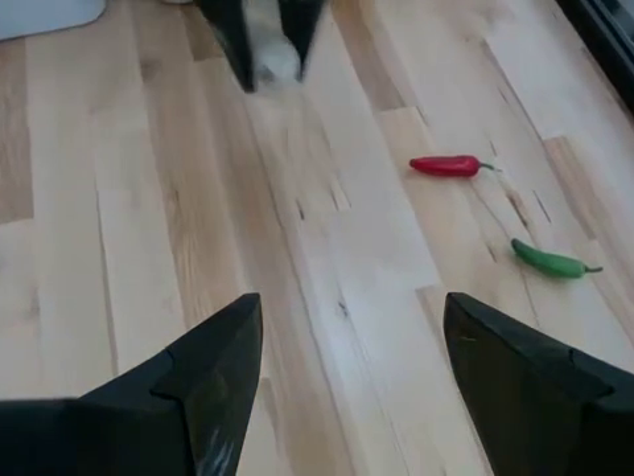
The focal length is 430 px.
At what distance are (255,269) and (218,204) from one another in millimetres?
56

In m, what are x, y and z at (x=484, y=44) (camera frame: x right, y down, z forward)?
(0.153, -0.178, 0.391)

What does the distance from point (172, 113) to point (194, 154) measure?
0.043 metres

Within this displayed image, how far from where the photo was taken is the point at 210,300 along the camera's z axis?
0.917ft

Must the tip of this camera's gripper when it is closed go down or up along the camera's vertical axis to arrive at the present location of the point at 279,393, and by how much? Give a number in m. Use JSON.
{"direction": "down", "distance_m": 0.076}

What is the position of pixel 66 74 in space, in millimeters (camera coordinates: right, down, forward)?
(-202, -131, 341)

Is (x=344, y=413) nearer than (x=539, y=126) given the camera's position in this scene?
Yes

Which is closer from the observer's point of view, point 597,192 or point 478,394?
point 478,394

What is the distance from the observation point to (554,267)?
297 mm

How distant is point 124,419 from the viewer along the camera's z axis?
43 mm

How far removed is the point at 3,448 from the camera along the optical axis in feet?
0.115

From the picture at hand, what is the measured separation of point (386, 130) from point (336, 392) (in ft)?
0.669

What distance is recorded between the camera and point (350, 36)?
382 mm

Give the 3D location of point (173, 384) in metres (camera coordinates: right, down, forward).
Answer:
(-0.021, 0.021, 0.061)

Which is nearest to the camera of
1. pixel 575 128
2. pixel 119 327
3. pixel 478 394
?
pixel 478 394

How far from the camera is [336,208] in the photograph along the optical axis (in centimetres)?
31.4

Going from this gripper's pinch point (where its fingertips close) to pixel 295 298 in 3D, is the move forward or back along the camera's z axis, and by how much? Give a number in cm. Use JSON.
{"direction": "forward", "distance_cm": 17.6}

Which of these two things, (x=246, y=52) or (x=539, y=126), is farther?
(x=539, y=126)

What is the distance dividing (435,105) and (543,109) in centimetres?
9.6

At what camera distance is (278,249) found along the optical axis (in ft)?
0.976

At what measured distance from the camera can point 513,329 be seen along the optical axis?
0.082 metres

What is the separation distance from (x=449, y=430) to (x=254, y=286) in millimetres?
153

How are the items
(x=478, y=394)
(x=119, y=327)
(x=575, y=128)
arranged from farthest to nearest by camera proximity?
(x=575, y=128)
(x=119, y=327)
(x=478, y=394)

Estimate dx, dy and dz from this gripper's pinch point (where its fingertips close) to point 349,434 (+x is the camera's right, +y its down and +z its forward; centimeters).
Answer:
(0.9, 9.9, 14.6)

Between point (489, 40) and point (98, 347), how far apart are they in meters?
0.408

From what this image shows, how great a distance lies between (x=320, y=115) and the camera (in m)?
0.345

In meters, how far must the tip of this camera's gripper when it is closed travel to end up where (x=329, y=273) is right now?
0.185
